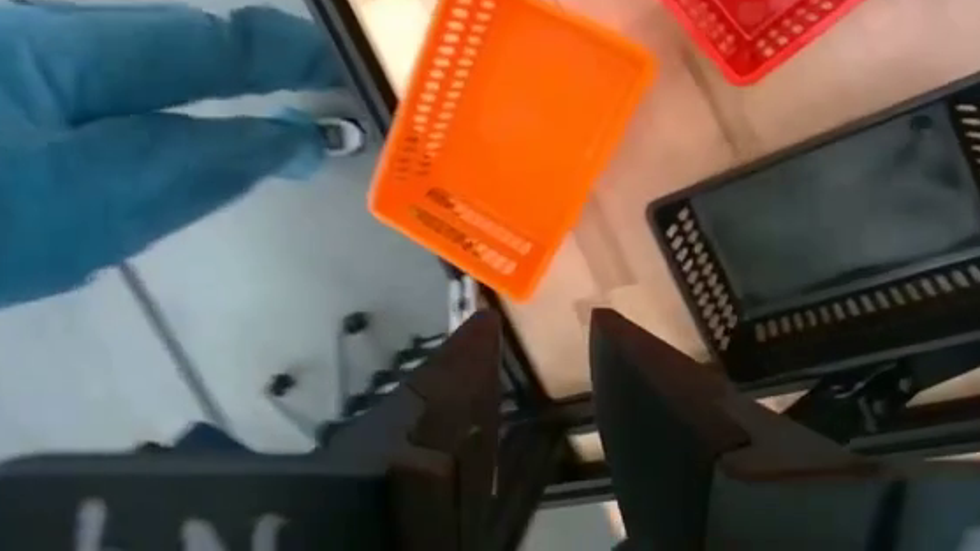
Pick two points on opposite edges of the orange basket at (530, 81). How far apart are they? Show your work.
True size ~ 15.5 cm
Edges: (438, 254), (559, 11)
Apparent size = sqrt((559 - 438)**2 + (254 - 11)**2) = 271 px
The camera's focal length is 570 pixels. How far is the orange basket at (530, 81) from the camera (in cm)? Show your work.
Depth = focal length * true size / apparent size = 570 * 15.5 / 271 = 32.6 cm
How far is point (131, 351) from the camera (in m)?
1.948
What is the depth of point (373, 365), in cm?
156.5
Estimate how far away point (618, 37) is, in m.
0.274
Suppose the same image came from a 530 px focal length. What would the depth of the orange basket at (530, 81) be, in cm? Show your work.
Depth = focal length * true size / apparent size = 530 * 15.5 / 271 = 30.3 cm
